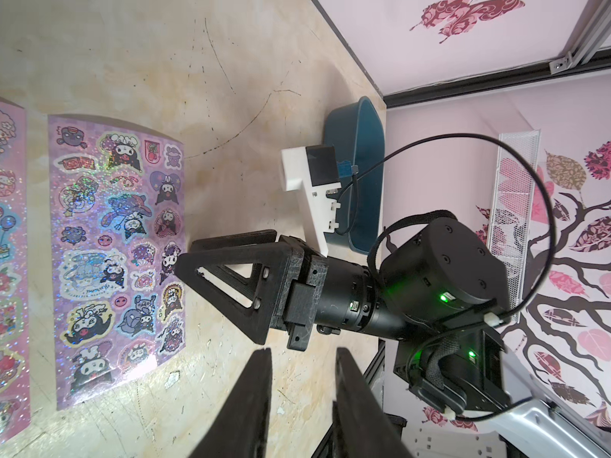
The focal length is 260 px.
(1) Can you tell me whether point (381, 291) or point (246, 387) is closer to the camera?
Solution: point (246, 387)
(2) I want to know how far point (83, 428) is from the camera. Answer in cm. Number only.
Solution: 16.9
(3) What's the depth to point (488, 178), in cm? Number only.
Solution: 71.0
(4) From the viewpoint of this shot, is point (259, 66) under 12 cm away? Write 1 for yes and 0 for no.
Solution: 0
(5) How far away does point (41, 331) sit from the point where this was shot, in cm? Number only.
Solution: 14.6
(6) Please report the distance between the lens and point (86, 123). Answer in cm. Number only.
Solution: 15.6
